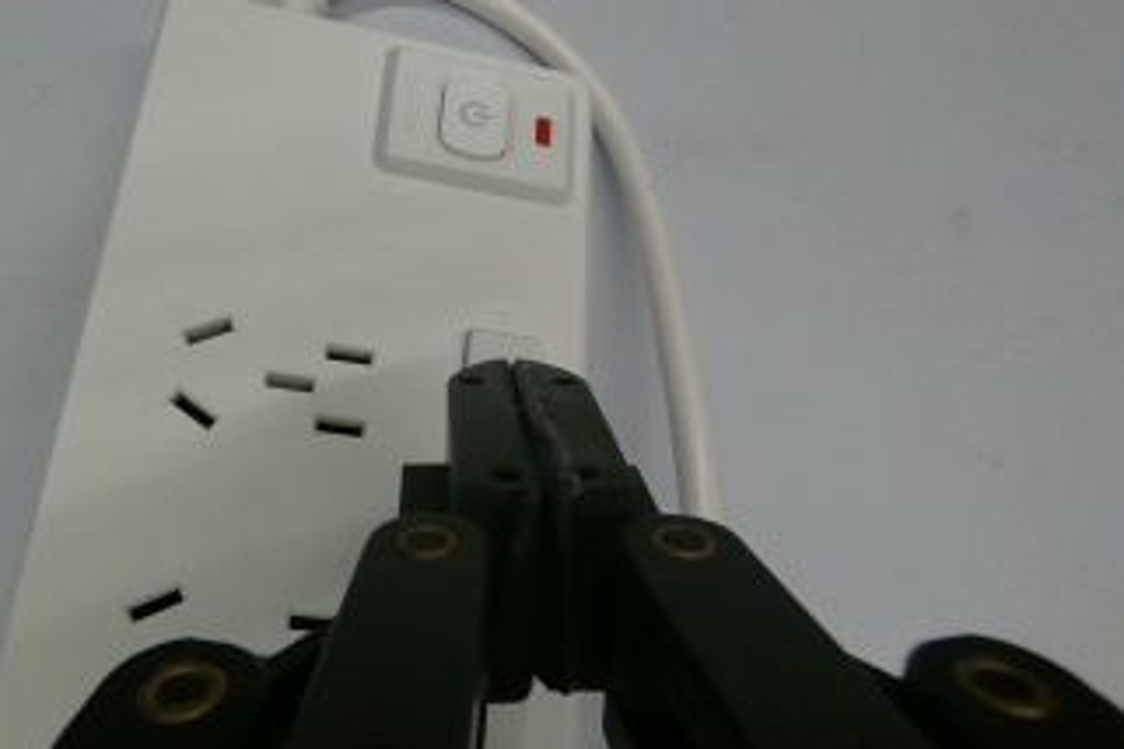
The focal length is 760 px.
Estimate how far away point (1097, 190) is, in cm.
21.8
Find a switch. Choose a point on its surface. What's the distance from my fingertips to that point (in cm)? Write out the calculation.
Where the fingertips would meet: at (527, 463), depth ~ 11.2 cm
Switch: at (477, 96), depth ~ 14.6 cm
Forward = object depth - fingertip depth = 14.6 - 11.2 = 3.4 cm
Right of the fingertips ~ -0.6 cm
Down from the fingertips ~ -6.9 cm
Straight-line distance = sqrt(forward**2 + right**2 + down**2) = sqrt(3.4**2 + (-0.6)**2 + (-6.9)**2) = 7.7 cm
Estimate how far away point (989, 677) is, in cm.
6.1
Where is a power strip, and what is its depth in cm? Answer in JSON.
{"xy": [341, 253], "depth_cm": 13.4}
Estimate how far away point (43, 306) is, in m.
0.14
